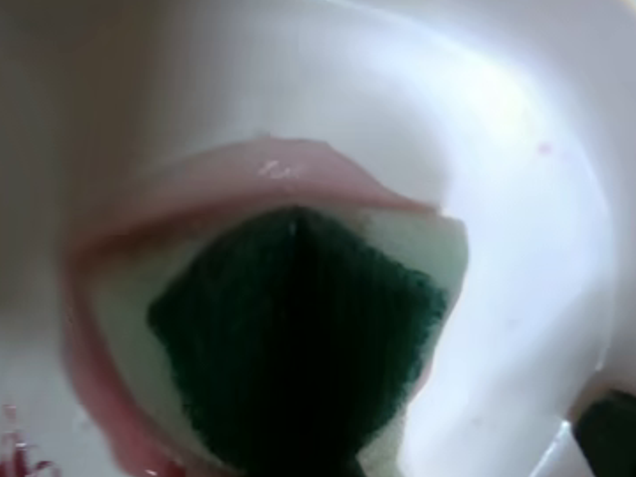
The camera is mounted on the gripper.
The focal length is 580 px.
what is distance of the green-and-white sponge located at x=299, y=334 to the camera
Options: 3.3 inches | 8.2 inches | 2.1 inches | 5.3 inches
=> 3.3 inches
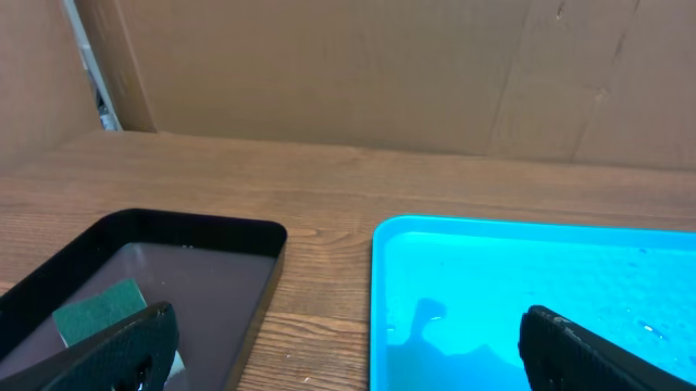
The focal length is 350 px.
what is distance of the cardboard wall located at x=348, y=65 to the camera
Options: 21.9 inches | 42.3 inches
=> 21.9 inches
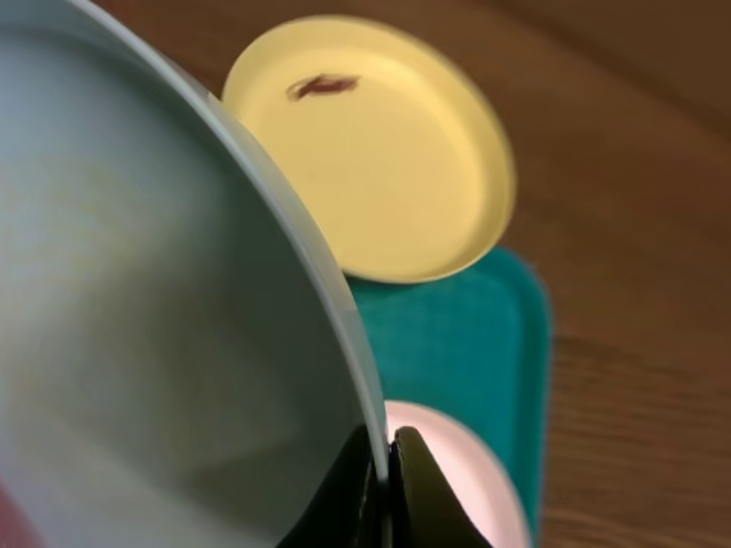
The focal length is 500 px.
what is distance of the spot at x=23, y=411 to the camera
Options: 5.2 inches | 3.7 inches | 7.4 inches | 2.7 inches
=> 5.2 inches
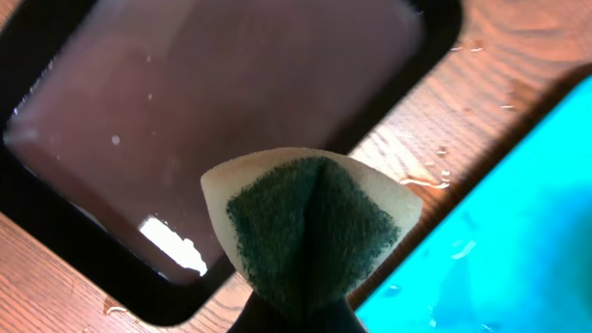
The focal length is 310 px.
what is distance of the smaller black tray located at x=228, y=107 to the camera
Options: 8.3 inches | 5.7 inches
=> 8.3 inches
